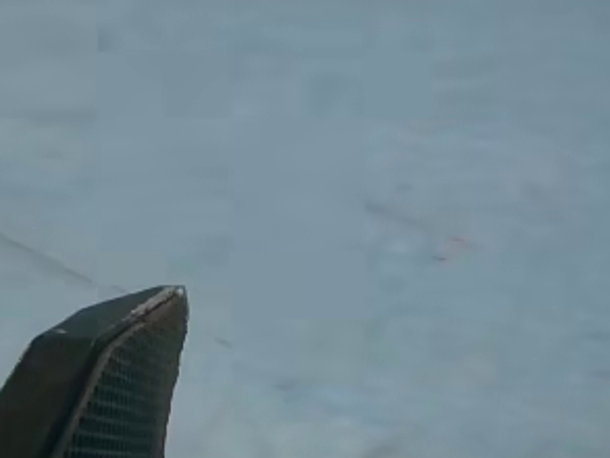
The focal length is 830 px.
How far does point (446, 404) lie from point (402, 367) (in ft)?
0.043

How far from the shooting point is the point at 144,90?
26.4cm

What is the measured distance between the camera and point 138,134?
0.814 ft

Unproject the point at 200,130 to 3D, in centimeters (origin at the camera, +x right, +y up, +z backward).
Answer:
(-3.0, 2.9, -24.4)

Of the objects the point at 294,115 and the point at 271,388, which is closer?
the point at 271,388

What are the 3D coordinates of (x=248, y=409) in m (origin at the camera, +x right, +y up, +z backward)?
(-0.011, -0.037, -0.172)

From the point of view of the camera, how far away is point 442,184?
0.686 feet

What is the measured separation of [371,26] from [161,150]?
8.0 cm

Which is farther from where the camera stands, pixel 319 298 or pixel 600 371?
pixel 319 298

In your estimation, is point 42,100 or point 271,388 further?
point 42,100

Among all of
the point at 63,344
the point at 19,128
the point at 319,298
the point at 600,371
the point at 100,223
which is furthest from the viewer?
the point at 19,128

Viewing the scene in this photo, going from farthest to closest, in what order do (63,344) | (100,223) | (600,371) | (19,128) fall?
(19,128) > (100,223) > (600,371) > (63,344)

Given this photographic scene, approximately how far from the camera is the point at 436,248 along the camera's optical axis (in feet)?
0.637

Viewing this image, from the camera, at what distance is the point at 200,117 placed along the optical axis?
0.815 ft

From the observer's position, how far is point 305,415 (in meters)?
0.168

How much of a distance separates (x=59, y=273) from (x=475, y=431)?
114 mm

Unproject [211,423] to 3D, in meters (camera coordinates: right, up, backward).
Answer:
(-0.019, -0.040, -0.172)

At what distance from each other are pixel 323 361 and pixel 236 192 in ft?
0.207

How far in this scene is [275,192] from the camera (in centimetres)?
21.9

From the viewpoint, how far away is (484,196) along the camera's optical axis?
0.667 feet

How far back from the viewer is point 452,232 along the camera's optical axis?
197mm

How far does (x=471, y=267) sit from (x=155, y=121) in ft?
0.368

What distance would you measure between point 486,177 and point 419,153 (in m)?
0.020
